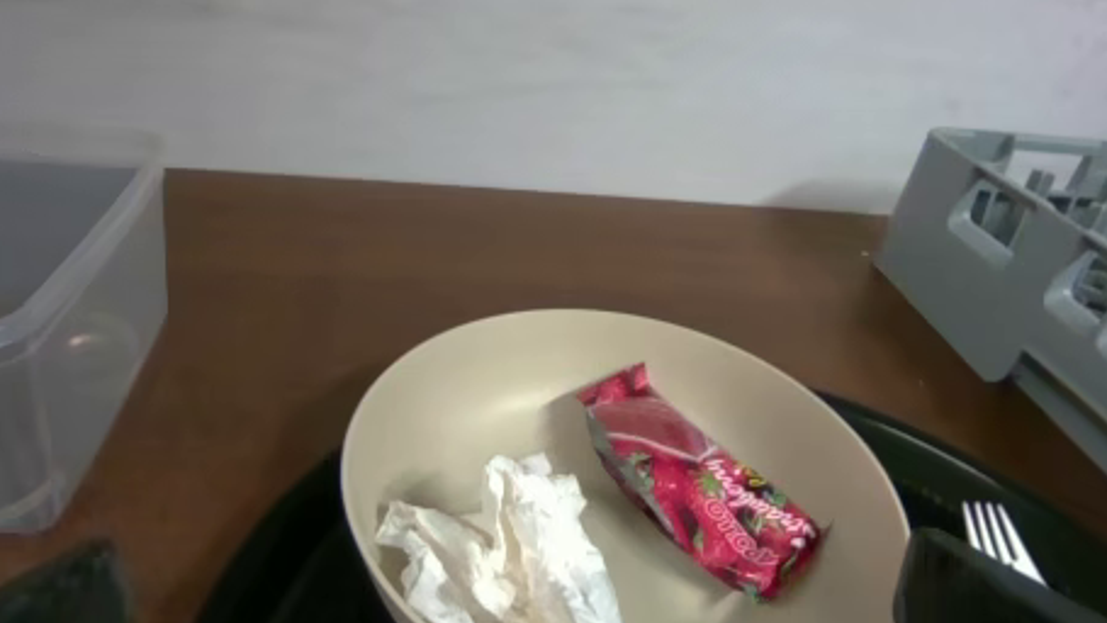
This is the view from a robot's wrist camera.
<question>Determine the length of the crinkled red foil wrapper. Use inches.</question>
<answer>approx. 4.5 in</answer>
